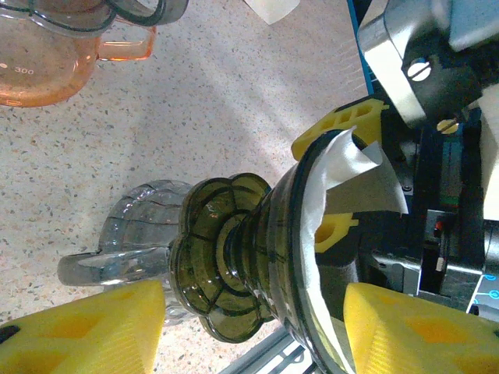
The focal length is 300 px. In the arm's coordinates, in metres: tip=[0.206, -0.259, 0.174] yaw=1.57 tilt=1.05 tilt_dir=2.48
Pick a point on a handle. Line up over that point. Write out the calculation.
Handle: pixel (111, 51)
Where the gripper would land: (77, 282)
Offset right in the picture ≈ -0.012 m (measured in the arm's xy plane; from this camera angle, the point appears right of the landing spot)
Offset up in the picture ≈ 0.161 m
Picture right, in the arm's axes = (cos(yaw), sin(yaw)) = (cos(1.57), sin(1.57)) = (0.001, 1.000)
Picture up, in the arm's axes = (-sin(yaw), cos(yaw)) = (-1.000, 0.001)
Move = offset right × picture right + offset up × picture up = -0.012 × (0.001, 1.000) + 0.161 × (-1.000, 0.001) = (-0.161, -0.012) m
Goal = tip + move = (0.206, -0.259) + (-0.161, -0.012) = (0.045, -0.271) m
Distance to move = √((-0.161)² + (-0.012)²) = 0.161 m
Lined up before the move (within 0.02 m)? 0.161 ≥ 0.02, so no
